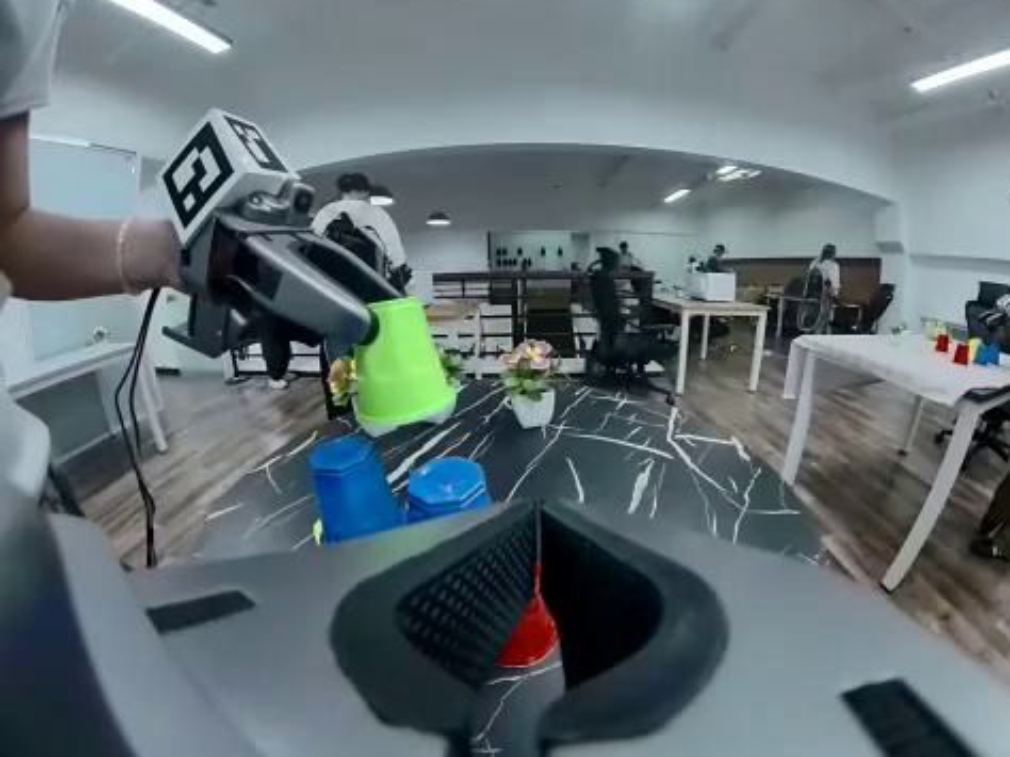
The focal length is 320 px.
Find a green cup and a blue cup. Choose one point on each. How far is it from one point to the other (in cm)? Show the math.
Green cup: at (405, 389), depth ≈ 19.7 cm
Blue cup: at (444, 487), depth ≈ 17.3 cm
Offset in the image plane ≈ 6.2 cm
Depth offset = 19.7 − 17.3 = 2.4 cm
Total distance = √(offset in the image plane² + depth offset²) = √(6.2² + 2.4²) = 6.6 cm
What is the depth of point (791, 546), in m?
0.264
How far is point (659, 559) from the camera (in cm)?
6.4
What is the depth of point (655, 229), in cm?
506.2
